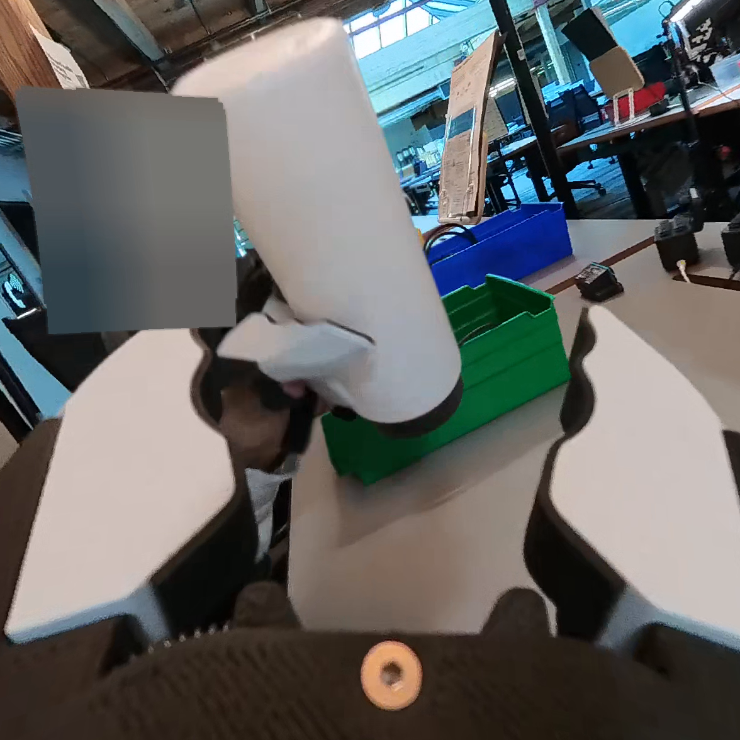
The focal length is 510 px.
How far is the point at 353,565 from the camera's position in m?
0.47

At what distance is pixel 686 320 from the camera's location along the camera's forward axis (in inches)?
22.09

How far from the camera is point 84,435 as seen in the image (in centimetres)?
8.6

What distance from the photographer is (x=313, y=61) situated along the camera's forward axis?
0.16 metres

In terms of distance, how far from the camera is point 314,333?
0.22 meters

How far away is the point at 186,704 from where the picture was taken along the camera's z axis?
0.171ft

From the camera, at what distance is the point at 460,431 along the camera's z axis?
1.867 ft

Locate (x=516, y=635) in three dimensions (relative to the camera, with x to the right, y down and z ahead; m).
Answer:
(0.017, 0.029, 0.059)

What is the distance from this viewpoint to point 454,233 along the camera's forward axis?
3.688 feet

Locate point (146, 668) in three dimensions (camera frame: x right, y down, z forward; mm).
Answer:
(-22, 29, 55)

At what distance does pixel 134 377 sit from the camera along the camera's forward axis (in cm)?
9.8

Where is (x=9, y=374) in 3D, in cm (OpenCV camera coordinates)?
(-55.7, -0.2, 82.6)
